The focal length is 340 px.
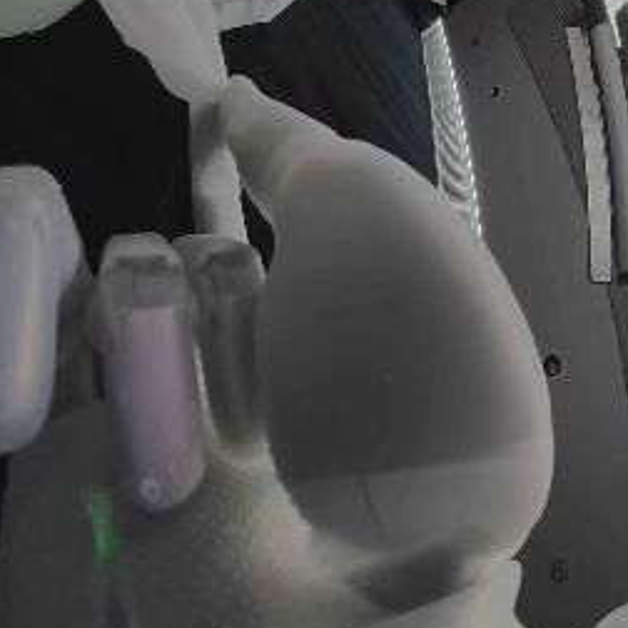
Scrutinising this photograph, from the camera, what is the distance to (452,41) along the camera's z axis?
208.5 cm

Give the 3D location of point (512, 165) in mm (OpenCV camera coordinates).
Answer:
(1040, -551, 1499)

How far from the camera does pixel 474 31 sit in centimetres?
191.3

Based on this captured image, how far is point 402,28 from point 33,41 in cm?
230.3

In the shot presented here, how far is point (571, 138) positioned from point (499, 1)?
48.05 inches

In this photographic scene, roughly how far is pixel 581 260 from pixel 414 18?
217.2cm

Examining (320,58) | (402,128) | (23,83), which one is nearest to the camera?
(23,83)

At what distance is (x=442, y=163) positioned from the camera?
1.855 meters

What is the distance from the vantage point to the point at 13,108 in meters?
0.381

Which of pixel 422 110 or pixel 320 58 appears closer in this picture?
pixel 320 58

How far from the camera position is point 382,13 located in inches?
66.84

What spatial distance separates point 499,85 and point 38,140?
2215mm

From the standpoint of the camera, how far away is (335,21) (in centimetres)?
122.4

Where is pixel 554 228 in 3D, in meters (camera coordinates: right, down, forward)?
(1.065, -0.237, 1.261)

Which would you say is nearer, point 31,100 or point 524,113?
point 31,100

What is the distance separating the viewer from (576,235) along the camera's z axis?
1.171m

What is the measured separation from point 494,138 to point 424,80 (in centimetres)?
74.2

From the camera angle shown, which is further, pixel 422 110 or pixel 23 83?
pixel 422 110

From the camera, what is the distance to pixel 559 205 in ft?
4.124

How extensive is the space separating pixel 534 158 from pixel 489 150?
0.952ft

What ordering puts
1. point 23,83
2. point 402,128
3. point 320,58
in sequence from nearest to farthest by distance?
point 23,83 → point 320,58 → point 402,128

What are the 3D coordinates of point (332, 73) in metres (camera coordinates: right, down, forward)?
(0.084, -0.729, 1.138)

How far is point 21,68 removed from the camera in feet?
1.257
